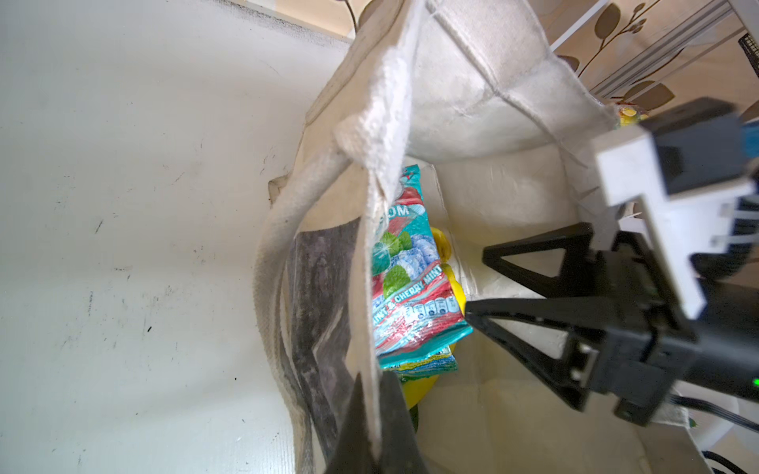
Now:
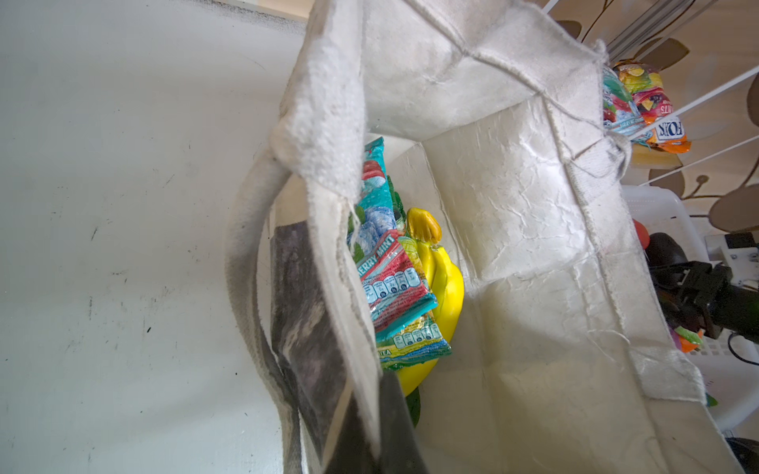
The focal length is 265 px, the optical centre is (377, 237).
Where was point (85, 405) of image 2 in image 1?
[78, 403]
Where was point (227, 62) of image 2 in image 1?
[242, 64]
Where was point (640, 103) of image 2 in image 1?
hidden
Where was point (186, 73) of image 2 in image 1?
[202, 72]
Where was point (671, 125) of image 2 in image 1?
hidden
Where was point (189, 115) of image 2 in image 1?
[203, 114]
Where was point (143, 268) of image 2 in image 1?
[147, 265]
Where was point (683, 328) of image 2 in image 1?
hidden
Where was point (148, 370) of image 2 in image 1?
[146, 371]
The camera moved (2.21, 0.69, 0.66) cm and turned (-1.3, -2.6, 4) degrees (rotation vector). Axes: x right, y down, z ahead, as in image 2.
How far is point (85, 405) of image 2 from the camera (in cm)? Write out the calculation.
Same point in image 1: (78, 403)
Lens distortion: small, but non-square pixels can throw off triangulation
Depth ≈ 22.7 cm
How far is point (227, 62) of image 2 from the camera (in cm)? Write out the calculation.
Same point in image 1: (242, 64)
Lens distortion: small, but non-square pixels can throw off triangulation
Depth ≈ 38.0 cm
